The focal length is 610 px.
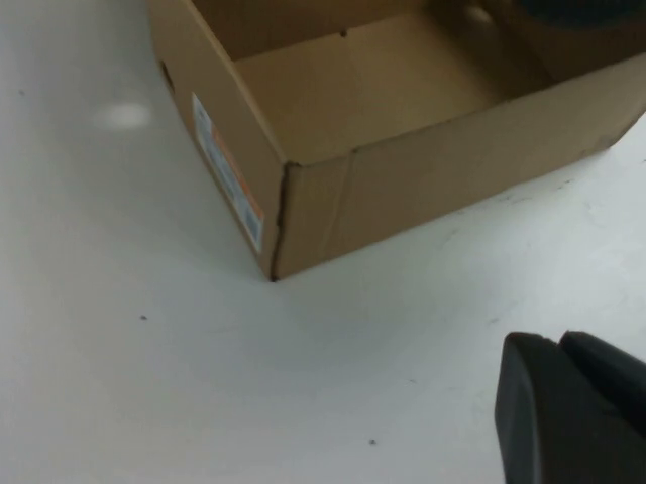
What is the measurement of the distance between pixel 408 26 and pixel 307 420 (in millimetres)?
377

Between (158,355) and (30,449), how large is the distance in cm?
8.4

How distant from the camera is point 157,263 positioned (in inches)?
16.04

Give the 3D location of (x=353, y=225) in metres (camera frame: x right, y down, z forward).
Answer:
(0.022, -0.019, 0.388)

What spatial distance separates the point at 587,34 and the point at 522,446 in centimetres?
48.5

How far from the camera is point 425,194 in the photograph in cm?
40.2

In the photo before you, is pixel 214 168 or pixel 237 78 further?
pixel 214 168

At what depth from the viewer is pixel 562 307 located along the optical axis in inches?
17.00

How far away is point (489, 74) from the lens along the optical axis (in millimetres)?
544

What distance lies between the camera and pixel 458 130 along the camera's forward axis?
34.6 centimetres

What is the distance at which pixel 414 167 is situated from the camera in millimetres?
360

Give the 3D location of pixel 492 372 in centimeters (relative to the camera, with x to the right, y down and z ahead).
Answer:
(11.2, 7.6, 39.9)

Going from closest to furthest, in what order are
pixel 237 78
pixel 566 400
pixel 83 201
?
pixel 566 400, pixel 237 78, pixel 83 201

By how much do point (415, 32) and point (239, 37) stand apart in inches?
6.51

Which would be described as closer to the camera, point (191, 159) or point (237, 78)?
point (237, 78)

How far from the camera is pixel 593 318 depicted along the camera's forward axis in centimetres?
43.1

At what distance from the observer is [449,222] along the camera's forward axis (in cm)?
45.6

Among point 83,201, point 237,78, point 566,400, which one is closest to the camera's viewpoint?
point 566,400

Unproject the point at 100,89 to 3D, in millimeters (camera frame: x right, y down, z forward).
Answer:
(-170, -130, 480)

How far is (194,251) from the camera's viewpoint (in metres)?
0.416

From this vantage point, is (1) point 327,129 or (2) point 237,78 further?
(1) point 327,129

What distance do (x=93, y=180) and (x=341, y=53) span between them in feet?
0.784

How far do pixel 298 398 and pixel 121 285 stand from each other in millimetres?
135
